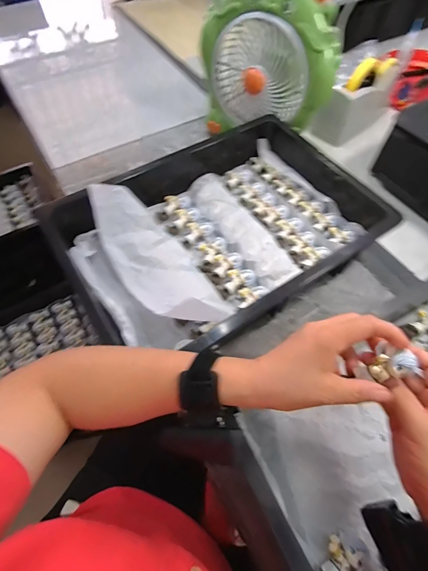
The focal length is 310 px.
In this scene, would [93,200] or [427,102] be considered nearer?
[93,200]

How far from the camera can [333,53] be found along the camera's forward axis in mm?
466

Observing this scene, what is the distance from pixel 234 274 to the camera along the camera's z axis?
464 mm

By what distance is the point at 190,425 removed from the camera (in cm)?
28.9

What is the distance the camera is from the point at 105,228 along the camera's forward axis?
18.12 inches

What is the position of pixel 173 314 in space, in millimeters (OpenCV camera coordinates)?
(-50, 36, 391)

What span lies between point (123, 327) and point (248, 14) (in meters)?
0.49

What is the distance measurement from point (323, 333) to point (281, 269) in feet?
0.71

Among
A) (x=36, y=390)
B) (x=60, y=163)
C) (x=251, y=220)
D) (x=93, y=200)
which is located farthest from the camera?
(x=60, y=163)

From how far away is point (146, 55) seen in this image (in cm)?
76.6

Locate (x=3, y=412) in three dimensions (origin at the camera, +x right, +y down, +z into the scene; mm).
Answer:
(-169, 102, 251)

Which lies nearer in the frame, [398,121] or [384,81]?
[398,121]

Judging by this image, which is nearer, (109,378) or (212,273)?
(109,378)

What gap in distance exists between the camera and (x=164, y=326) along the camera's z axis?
1.410 ft

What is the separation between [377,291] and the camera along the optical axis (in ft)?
1.59

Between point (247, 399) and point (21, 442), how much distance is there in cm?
18.8

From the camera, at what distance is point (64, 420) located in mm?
274

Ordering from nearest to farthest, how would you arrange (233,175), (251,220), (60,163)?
1. (251,220)
2. (233,175)
3. (60,163)

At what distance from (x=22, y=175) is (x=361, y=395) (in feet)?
4.78

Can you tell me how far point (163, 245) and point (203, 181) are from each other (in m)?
0.15

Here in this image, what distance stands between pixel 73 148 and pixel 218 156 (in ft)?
0.95

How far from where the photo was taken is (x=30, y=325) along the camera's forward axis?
2.963ft

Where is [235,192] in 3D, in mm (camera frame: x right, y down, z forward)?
(39, -170, 571)
